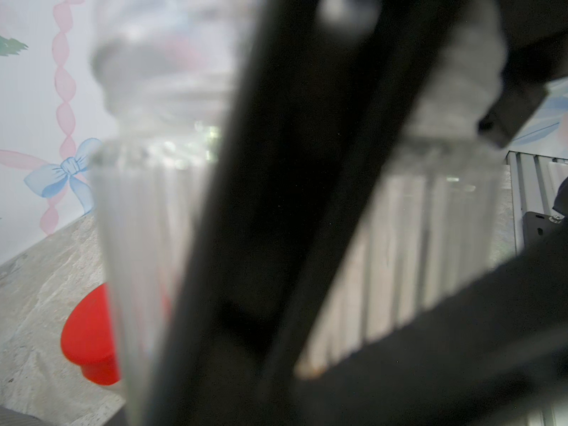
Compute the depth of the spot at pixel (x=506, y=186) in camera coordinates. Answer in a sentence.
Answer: The camera sees the spot at pixel (x=506, y=186) at a depth of 41.5 cm.
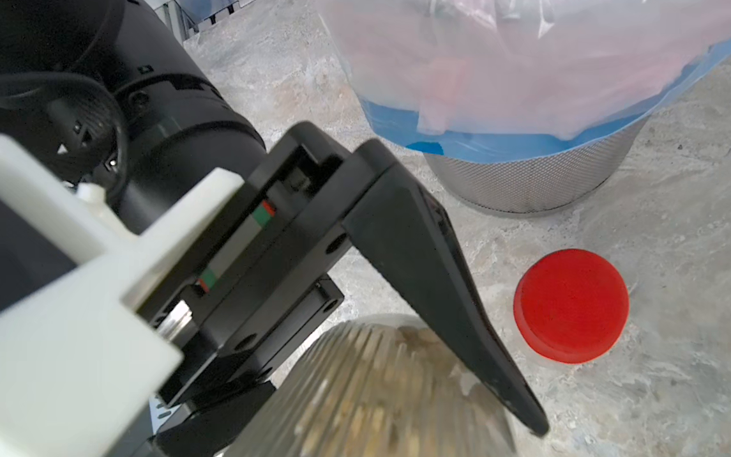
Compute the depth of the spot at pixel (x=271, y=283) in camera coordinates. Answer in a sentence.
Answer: The camera sees the spot at pixel (x=271, y=283) at a depth of 11.7 cm.
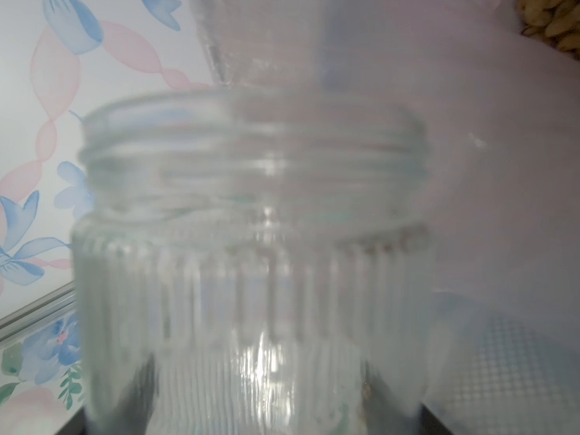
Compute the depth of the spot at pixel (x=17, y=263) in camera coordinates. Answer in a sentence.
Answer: The camera sees the spot at pixel (x=17, y=263) at a depth of 39.3 cm.
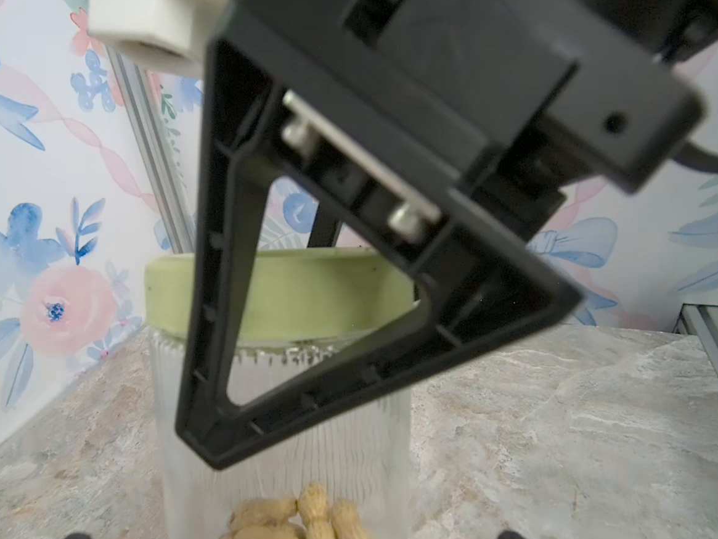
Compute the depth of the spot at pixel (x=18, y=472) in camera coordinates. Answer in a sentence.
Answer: The camera sees the spot at pixel (x=18, y=472) at a depth of 37.6 cm.
